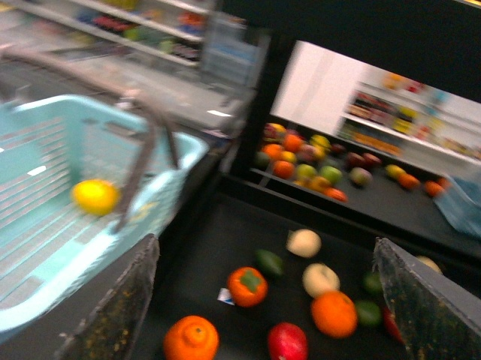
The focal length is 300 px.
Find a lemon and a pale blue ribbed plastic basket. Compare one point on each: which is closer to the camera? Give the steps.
Lemon: pixel (95, 196), depth ≈ 53.3 cm
Pale blue ribbed plastic basket: pixel (45, 254), depth ≈ 47.4 cm
Comparison: 47.4 < 53.3
Closer to the camera: pale blue ribbed plastic basket
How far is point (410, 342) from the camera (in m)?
0.085
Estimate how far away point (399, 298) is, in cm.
8.9
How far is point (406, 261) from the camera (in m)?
0.086
